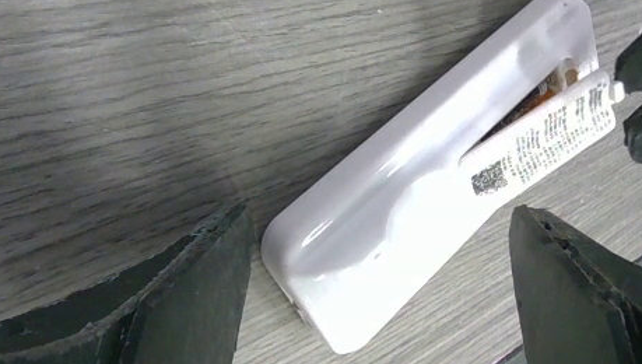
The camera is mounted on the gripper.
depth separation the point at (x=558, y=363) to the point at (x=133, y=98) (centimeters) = 2.4
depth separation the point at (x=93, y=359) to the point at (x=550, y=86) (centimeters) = 10.9
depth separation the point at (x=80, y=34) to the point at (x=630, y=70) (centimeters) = 5.1
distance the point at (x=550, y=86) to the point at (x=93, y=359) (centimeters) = 15.5
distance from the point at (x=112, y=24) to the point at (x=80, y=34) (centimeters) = 0.6
